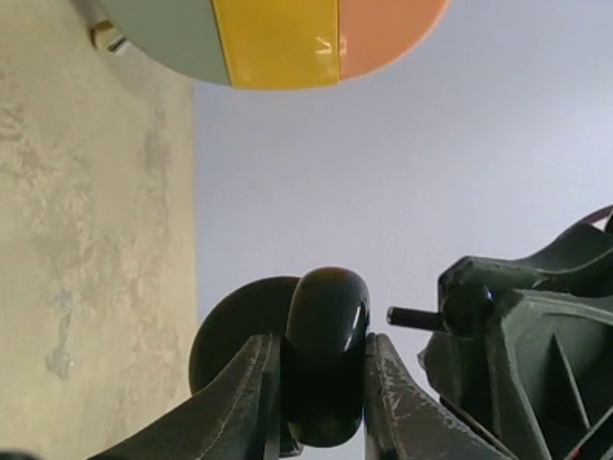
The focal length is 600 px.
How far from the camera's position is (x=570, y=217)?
0.736 m

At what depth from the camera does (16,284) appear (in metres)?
0.334

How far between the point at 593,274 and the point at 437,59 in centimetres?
56.4

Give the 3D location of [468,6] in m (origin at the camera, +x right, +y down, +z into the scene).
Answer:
(0.204, -0.281, 0.750)

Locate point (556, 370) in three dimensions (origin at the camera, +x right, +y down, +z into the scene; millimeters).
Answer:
(83, 47, 192)

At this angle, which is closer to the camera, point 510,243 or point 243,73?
point 243,73

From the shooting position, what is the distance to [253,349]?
12.7cm

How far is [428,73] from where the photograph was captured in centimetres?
75.0

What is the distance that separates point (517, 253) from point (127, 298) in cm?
47.4

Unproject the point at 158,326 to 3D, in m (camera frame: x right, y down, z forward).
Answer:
(-0.139, 0.091, 0.581)

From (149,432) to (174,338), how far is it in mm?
566

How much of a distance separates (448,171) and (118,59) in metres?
0.416

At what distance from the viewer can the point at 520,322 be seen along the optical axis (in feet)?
0.550

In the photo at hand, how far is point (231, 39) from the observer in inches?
16.28

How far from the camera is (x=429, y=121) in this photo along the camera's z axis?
0.748 meters

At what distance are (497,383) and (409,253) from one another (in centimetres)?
57.3

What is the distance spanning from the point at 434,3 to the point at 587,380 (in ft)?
0.898

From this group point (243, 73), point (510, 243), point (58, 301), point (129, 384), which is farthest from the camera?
point (510, 243)

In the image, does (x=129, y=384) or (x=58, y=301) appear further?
(x=129, y=384)

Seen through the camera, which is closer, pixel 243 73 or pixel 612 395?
pixel 612 395

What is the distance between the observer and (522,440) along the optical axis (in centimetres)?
18.4

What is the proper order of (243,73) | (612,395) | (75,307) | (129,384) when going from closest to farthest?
(612,395)
(75,307)
(243,73)
(129,384)

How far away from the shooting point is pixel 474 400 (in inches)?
8.36
